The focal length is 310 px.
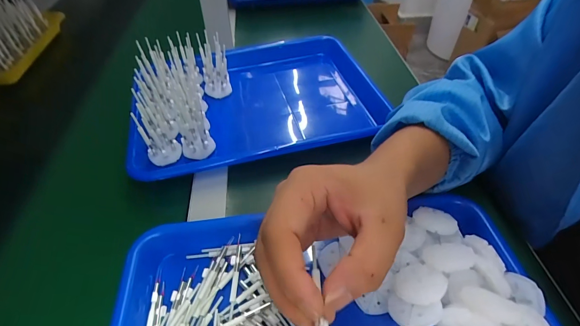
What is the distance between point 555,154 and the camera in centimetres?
26.5

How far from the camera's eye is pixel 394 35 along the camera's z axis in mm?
1218

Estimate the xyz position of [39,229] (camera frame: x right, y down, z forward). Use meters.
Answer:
(-0.555, 0.148, 0.694)

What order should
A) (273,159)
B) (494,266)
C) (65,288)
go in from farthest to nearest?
1. (65,288)
2. (273,159)
3. (494,266)

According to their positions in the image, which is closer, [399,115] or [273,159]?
[399,115]

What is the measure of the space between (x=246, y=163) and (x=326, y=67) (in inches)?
10.31

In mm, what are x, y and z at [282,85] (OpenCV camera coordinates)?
(-11, -121, 491)

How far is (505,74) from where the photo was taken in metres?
0.32

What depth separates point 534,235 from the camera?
0.993 ft

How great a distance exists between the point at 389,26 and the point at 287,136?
0.98m

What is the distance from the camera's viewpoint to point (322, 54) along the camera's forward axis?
0.55 metres

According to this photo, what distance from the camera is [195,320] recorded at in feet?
0.83

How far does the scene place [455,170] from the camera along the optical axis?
0.995 ft

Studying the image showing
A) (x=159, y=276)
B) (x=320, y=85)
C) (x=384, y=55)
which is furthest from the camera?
(x=384, y=55)

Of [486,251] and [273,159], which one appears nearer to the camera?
[486,251]

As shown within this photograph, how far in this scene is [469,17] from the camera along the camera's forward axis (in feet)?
5.46

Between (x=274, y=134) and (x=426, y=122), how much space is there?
20.3 centimetres

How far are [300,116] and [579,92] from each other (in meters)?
0.29

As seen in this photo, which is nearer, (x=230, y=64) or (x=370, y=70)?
(x=230, y=64)

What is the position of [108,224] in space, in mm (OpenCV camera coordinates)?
(-455, 153, 785)

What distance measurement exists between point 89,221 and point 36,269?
13.6cm

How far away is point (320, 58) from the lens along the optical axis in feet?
1.80

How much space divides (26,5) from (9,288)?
1.833 ft
